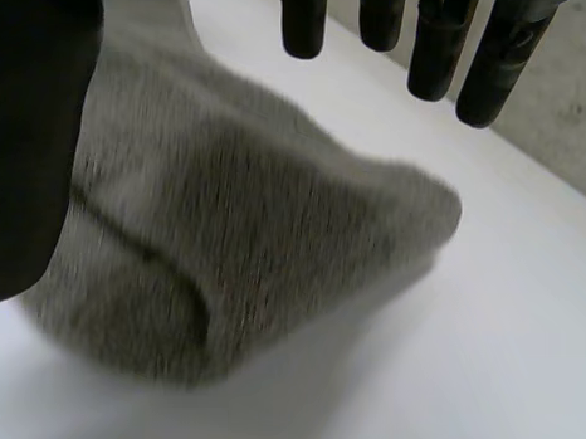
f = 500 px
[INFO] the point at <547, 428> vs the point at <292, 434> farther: The point at <547, 428>
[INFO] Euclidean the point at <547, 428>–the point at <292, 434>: 5.8 inches
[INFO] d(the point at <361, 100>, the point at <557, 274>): 10.3 inches
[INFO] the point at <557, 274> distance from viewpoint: 16.0 inches
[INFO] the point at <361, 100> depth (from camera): 21.2 inches
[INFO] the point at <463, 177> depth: 19.0 inches
